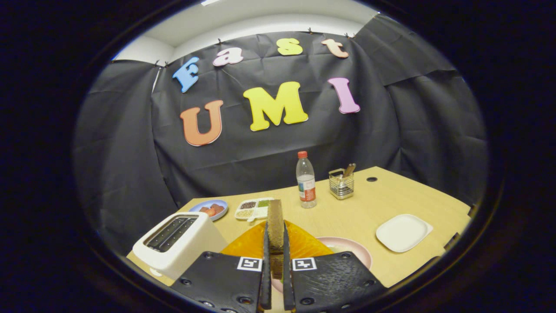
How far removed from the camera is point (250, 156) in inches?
32.87

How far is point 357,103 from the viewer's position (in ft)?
2.67

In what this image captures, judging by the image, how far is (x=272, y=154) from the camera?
33.18 inches

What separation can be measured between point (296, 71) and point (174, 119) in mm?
920

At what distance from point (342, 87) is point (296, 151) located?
24.38 inches

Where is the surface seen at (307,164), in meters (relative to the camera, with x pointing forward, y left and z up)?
(0.475, -0.088, -0.021)

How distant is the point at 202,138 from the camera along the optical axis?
783mm

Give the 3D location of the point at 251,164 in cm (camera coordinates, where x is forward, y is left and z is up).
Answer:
(84.1, 18.8, -4.0)

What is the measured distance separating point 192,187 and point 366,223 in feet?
3.25

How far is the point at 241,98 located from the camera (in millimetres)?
788

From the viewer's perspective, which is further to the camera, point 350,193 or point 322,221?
point 350,193

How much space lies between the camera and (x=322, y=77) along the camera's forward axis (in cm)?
78.5

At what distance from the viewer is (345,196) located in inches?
19.14

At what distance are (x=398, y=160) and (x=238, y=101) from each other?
1.29 meters

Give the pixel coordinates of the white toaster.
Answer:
(178, 243)

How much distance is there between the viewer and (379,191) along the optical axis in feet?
1.49

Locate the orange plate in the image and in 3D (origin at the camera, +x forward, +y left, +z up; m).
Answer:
(304, 245), at (0.085, -0.017, -0.076)

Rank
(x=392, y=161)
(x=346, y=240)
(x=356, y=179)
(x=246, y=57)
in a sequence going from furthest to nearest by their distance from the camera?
(x=392, y=161), (x=246, y=57), (x=356, y=179), (x=346, y=240)

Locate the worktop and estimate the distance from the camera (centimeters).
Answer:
(356, 209), 39.9 centimeters

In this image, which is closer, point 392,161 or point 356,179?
point 356,179
